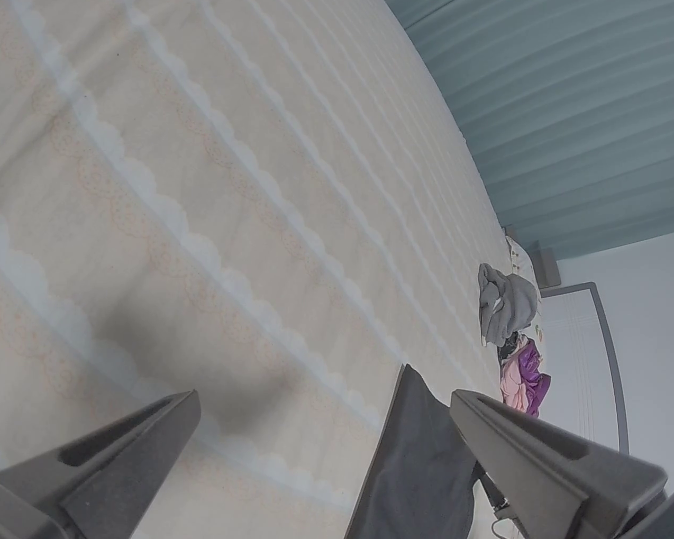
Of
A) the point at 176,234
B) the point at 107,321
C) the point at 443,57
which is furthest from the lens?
the point at 443,57

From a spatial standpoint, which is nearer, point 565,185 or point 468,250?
point 468,250

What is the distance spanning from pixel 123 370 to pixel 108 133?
0.415 feet

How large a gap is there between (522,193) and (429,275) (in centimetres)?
150.7

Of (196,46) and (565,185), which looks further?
(565,185)

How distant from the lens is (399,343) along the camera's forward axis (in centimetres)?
29.3

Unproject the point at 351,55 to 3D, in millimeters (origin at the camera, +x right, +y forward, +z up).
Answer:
(26, 372, 343)

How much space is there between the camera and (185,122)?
15.2cm

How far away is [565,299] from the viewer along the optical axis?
51.82 inches

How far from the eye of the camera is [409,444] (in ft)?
0.797

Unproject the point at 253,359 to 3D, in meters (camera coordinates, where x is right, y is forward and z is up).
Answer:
(-0.051, 0.160, -0.055)

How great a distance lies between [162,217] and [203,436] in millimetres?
122

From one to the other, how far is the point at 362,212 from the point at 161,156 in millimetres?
199

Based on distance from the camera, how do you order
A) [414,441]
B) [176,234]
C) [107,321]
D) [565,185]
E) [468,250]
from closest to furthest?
[107,321] < [176,234] < [414,441] < [468,250] < [565,185]

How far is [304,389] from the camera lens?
18.5 cm

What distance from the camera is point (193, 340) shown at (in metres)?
0.135

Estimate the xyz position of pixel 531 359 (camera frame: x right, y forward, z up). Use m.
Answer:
(0.552, 0.666, -0.255)

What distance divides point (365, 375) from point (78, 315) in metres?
0.217

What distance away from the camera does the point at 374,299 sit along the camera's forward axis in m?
0.271

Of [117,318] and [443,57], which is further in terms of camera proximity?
[443,57]

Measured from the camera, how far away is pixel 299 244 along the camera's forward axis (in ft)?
0.688

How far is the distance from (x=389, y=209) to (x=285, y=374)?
238mm

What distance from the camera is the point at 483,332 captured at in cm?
55.7
